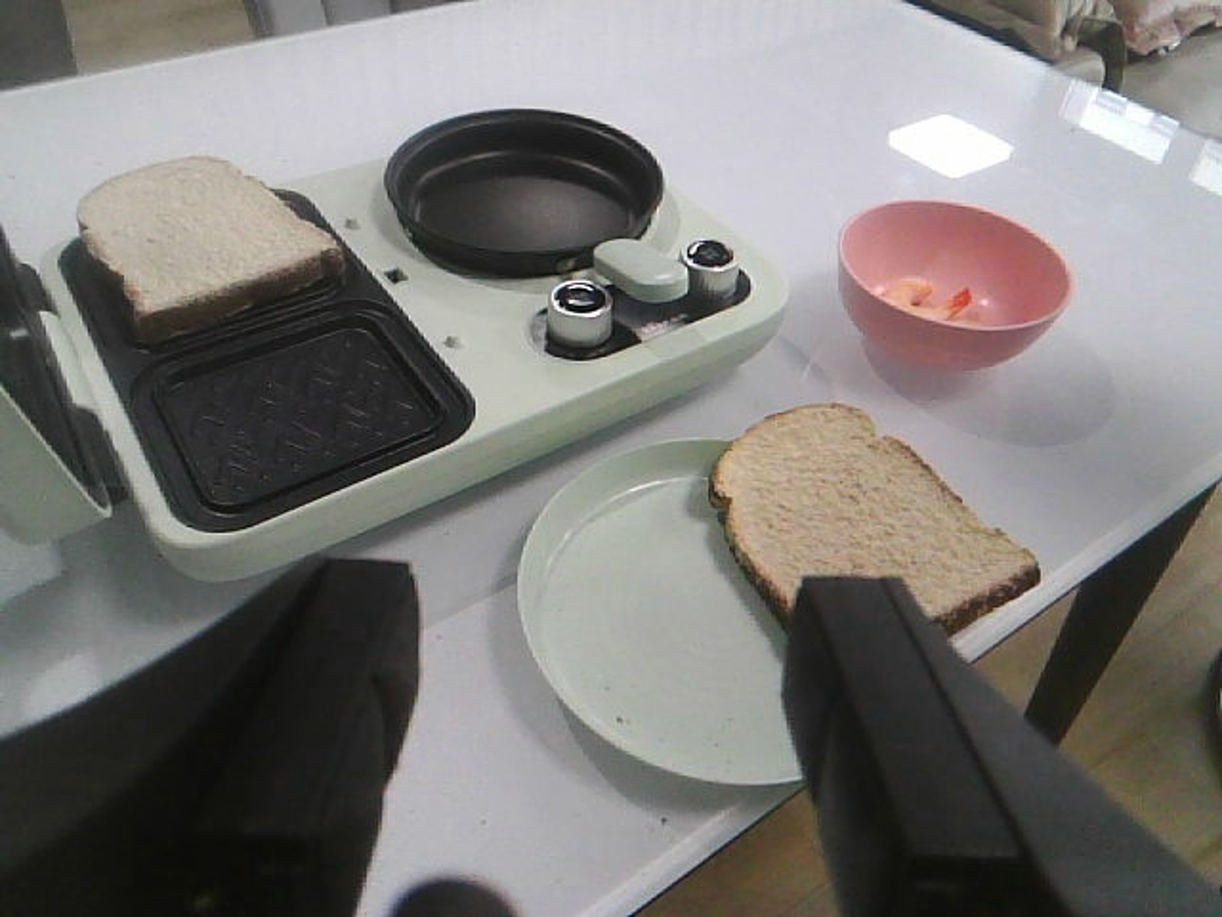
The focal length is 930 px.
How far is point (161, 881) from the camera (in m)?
0.072
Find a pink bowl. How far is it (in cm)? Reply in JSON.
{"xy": [957, 247], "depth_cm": 61.0}
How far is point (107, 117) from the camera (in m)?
0.751
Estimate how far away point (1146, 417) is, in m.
0.555
